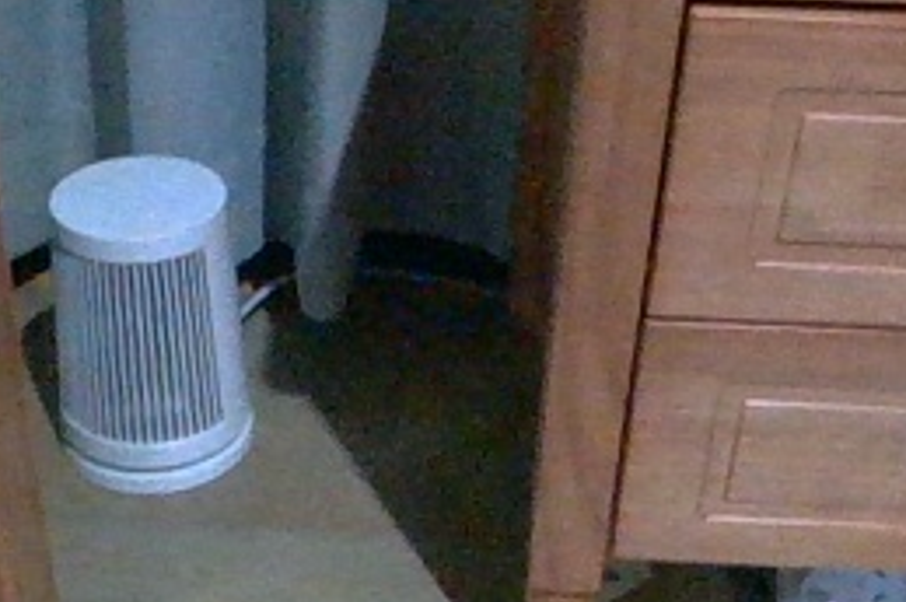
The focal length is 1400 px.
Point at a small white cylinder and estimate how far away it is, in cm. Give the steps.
Position in the image: (159, 421)
Edge pixels: (133, 157), (163, 492)
Size in the image = √((163 − 133)² + (492 − 157)²) = 336 px
Actual size ≈ 22.3 cm
Distance from the camera = focal length × actual size ÷ size in the image = 1400 × 22.3 ÷ 336 = 92.9 cm
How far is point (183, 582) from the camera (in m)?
0.887
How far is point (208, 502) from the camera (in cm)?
95.5
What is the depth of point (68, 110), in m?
0.948
